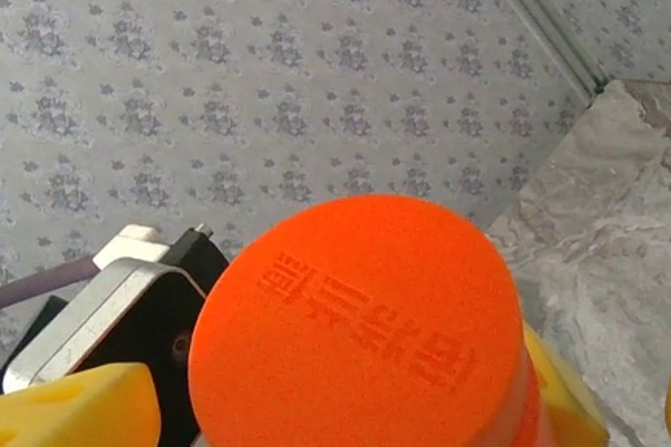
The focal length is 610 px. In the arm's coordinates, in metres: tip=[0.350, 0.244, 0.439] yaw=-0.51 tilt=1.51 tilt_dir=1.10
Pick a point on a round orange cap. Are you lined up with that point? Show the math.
Round orange cap: at (359, 345)
Where the gripper would land if it went straight down: (412, 388)
Offset right in the image ~ 0.002 m
Offset up in the image ~ -0.003 m
Image right, in the arm's axes = (cos(yaw), sin(yaw)) = (cos(-0.51), sin(-0.51)) = (0.873, -0.488)
Image up, in the arm's axes = (-sin(yaw), cos(yaw)) = (0.488, 0.873)
Move = offset right * image right + offset up * image up = 0.002 * (0.873, -0.488) + (-0.003) * (0.488, 0.873) = (0.000, -0.004) m
New position = tip + move = (0.350, 0.244) + (0.000, -0.004) = (0.350, 0.240) m
Length of the move = sqrt(0.000**2 + (-0.004)**2) = 0.004 m
Lined up (within 0.02 m)? 0.004 < 0.02, so yes
